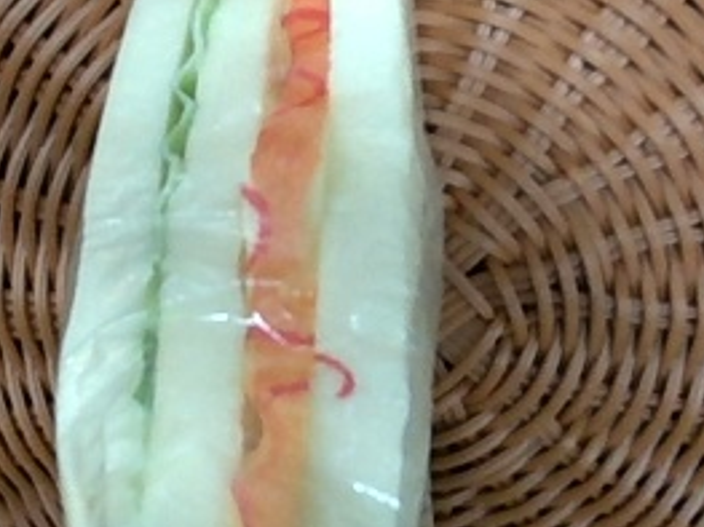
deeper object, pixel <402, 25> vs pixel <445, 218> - pixel <445, 218>
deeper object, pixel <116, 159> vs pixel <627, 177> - pixel <627, 177>
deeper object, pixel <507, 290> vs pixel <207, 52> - pixel <507, 290>
